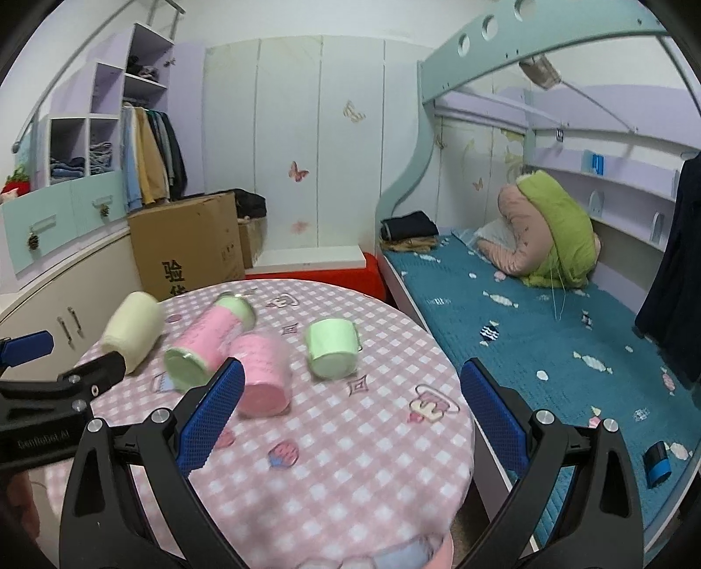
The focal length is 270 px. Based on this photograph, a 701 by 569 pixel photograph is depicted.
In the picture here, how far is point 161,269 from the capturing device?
97.0 centimetres

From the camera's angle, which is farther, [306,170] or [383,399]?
[306,170]

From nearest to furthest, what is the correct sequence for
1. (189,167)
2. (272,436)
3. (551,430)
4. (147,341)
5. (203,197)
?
(551,430)
(272,436)
(147,341)
(203,197)
(189,167)

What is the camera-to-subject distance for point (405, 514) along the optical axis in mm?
143

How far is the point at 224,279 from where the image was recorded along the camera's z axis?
1050 mm

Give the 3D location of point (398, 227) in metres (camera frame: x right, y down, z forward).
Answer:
(0.272, -0.328, 1.491)

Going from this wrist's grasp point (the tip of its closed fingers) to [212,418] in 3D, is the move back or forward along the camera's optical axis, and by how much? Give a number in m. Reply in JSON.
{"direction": "back", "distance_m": 0.052}

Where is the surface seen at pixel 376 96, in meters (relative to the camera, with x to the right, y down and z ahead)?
(0.161, -1.156, 1.364)

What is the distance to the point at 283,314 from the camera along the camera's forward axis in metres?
0.410

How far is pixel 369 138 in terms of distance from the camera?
1481 mm

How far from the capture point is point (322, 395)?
26.4 centimetres

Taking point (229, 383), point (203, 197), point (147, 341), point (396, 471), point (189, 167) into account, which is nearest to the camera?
point (229, 383)

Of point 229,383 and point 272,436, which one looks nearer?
point 229,383

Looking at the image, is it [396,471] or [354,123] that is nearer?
[396,471]

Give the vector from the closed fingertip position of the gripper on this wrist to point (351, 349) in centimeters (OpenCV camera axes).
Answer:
(0.0, 2.9, 13.9)

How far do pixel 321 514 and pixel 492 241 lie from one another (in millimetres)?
1541

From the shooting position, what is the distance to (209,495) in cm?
14.7

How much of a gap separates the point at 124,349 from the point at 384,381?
31.9 cm

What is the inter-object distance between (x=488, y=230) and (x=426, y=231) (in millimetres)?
374

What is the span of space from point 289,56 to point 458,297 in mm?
1672

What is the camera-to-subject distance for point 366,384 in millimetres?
278

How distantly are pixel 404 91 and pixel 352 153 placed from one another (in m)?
0.549

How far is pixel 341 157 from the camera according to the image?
59.77 inches

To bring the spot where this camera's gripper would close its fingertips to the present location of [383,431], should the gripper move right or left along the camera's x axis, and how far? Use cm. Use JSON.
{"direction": "right", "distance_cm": 2.9}

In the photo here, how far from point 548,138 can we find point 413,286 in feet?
5.028

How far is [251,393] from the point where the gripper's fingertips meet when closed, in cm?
13.6

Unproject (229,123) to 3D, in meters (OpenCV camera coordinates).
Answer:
(-0.741, -0.999, 1.330)
